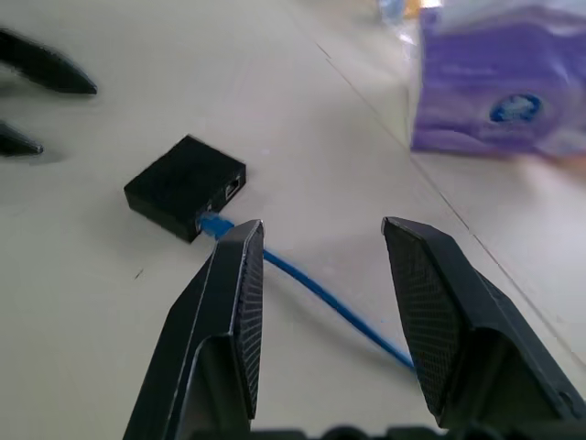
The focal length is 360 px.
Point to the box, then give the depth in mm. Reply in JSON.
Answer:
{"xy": [185, 186], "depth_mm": 200}

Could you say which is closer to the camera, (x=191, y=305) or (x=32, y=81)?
(x=191, y=305)

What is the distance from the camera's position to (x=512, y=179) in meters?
0.251

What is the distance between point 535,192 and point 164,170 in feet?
0.800

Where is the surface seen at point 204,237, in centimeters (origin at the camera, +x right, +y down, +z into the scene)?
(-4.5, 1.0, 19.4)

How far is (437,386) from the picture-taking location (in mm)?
69

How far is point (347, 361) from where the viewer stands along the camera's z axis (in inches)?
5.81

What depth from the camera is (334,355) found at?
5.88 inches

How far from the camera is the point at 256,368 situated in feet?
0.243

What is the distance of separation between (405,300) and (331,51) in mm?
307

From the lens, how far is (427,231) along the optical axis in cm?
8.2

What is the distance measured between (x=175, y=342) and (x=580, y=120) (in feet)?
0.956

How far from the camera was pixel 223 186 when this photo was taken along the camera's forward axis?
20.2 centimetres

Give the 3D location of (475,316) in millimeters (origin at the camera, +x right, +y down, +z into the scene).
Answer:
(32, 16, 61)

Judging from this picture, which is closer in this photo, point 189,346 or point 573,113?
point 189,346

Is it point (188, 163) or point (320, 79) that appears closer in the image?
point (188, 163)

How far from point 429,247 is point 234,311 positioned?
0.041 metres

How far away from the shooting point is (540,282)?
204mm
